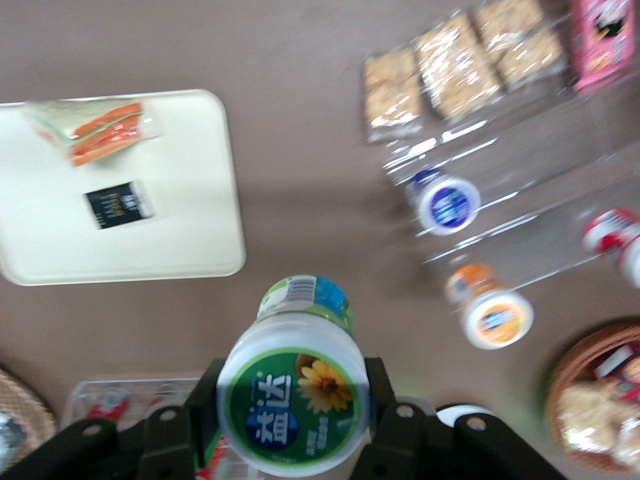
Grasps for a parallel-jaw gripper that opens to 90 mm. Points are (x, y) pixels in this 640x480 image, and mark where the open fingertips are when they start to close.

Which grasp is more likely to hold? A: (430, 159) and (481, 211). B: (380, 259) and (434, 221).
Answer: A

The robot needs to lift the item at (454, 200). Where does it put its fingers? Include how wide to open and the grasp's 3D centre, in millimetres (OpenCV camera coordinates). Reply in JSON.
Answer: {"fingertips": [[415, 226], [468, 171]], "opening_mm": 79, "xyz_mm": [123, -43, 406]}

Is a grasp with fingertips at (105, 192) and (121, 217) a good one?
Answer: No

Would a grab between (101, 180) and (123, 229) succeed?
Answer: Yes

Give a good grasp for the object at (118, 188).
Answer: [[112, 177], [133, 226]]

